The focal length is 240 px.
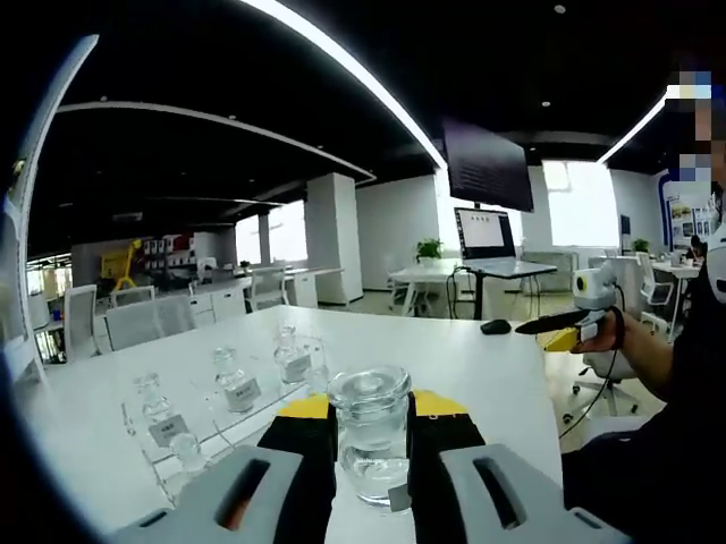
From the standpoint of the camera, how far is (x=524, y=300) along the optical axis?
3.413 metres

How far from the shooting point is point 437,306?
8.937ft

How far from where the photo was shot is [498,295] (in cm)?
274.1

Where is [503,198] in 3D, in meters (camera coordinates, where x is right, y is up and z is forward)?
(0.562, 0.328, 0.871)

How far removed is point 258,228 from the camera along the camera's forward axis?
5778 mm

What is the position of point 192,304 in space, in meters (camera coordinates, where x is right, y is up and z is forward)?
(-1.695, -0.268, 1.810)

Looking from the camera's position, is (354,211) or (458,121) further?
(354,211)

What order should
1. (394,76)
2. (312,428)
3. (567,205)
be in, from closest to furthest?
(312,428)
(394,76)
(567,205)

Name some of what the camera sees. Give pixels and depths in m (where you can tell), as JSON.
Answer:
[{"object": "round glass stopper", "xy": [372, 436]}, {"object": "clear acrylic reagent rack", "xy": [214, 413]}, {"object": "white desk", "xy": [477, 362], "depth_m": 0.487}, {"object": "black computer mouse", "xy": [496, 325], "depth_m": 0.642}]

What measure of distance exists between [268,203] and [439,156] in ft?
13.295

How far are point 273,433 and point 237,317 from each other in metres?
1.143

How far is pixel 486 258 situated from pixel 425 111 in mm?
2802

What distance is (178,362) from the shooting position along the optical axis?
0.504 meters

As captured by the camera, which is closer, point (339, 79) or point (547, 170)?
point (339, 79)

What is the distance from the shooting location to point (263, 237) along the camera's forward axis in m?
5.681

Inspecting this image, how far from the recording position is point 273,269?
261.9cm

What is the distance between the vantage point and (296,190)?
5.051m

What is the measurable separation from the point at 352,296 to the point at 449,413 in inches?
178.40
